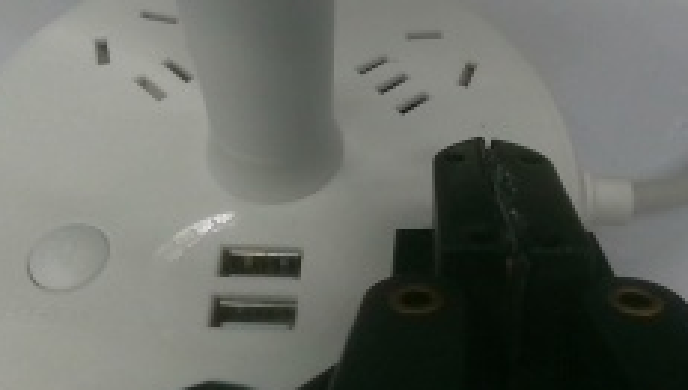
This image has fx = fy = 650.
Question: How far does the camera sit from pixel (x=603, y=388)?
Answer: 0.065 m

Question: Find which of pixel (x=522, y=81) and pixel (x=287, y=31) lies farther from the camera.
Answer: pixel (x=522, y=81)

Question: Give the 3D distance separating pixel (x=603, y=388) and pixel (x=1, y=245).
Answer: 0.094 m

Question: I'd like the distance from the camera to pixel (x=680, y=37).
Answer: 0.183 m

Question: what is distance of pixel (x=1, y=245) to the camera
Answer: 0.111 m

